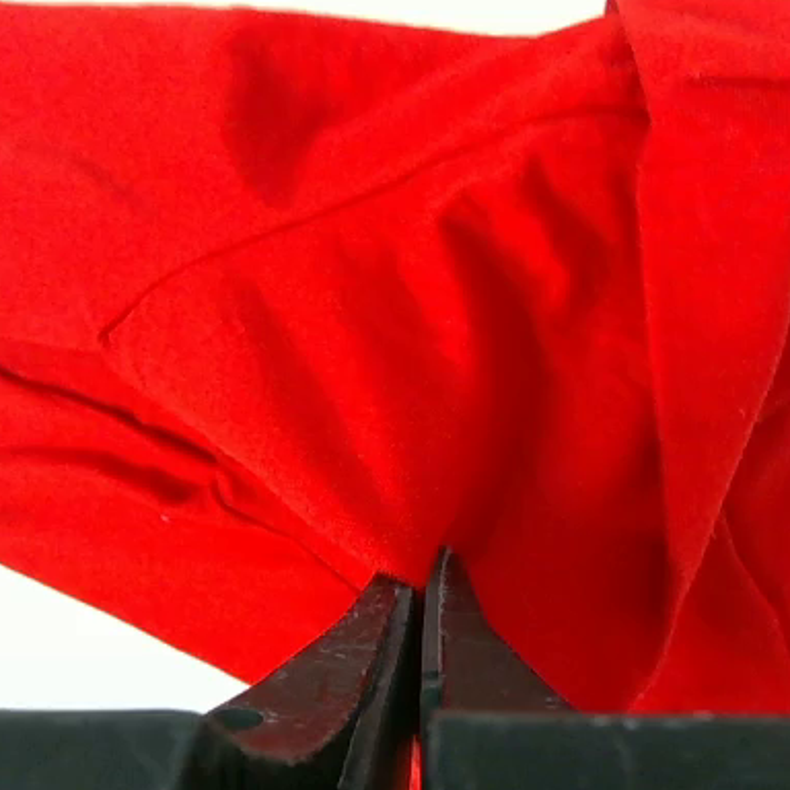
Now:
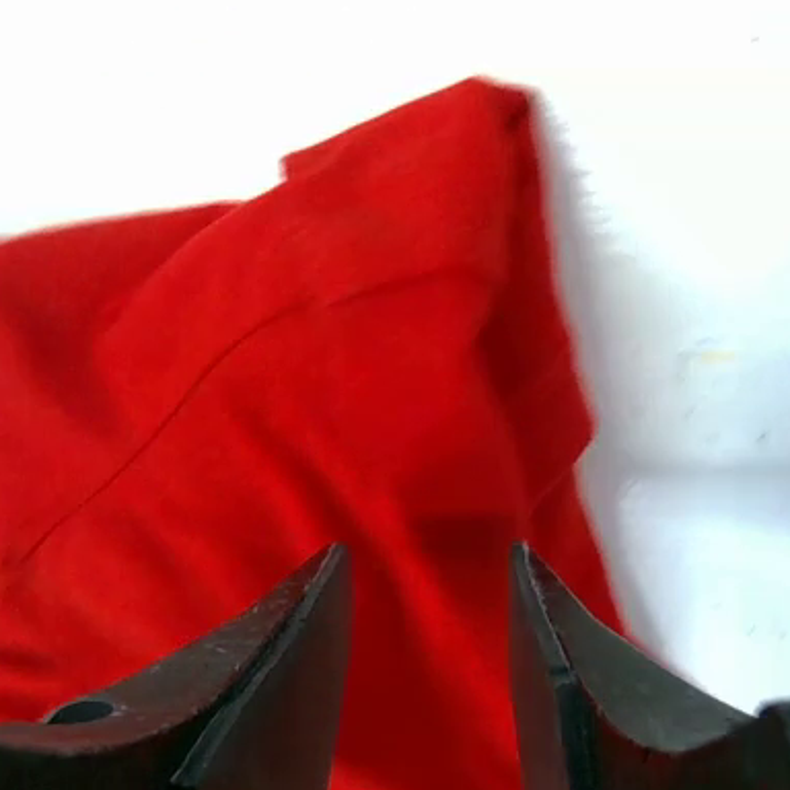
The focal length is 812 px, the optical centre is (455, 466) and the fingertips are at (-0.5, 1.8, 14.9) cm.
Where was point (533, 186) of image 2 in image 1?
out of view
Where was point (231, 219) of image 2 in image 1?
[526, 44]
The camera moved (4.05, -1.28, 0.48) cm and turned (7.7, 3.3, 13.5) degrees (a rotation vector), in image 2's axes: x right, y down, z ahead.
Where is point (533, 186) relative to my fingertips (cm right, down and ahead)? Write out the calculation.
Same point in image 1: out of view, so can't triangulate
Depth by eye ≈ 17.5 cm
Right of the camera = (x - centre x) × depth / focal length = (533 - 455) × 17.5 / 812 = 1.7 cm
Down from the camera = (y - centre y) × depth / focal length = (186 - 466) × 17.5 / 812 = -6.0 cm
Offset = (right, down, depth) - fingertips = (1.7, -6.0, 17.5) - (-0.5, 1.8, 14.9) = (2.2, -7.8, 2.6) cm
Between the fingers? no
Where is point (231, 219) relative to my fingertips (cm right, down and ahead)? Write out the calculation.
Same point in image 1: (526, 44)
Lens distortion: small
Corrected for the turn = (526, 44) rotated by (-7.7, -3.3, -13.5) degrees = (394, 174)
Parallax in x = 394 - 231 = 163 px
Pixels from centre = 394 - 455 = -61 px
Depth = (focal length × move right - pixels from centre × move ahead) / parallax = (812 × 4.05 - (-61) × 0.48) / 163 = (3288.6 - (-29.28)) / 163 = 3317.88 / 163 = 20.4 cm
Right of the camera = (x - centre x) × depth / focal length = (231 - 455) × 20.4 / 812 = -5.6 cm
Down from the camera = (y - centre y) × depth / focal length = (219 - 466) × 20.4 / 812 = -6.2 cm
Offset = (right, down, depth) - fingertips = (-5.6, -6.2, 20.4) - (-0.5, 1.8, 14.9) = (-5.1, -8.0, 5.5) cm
Between the fingers? no
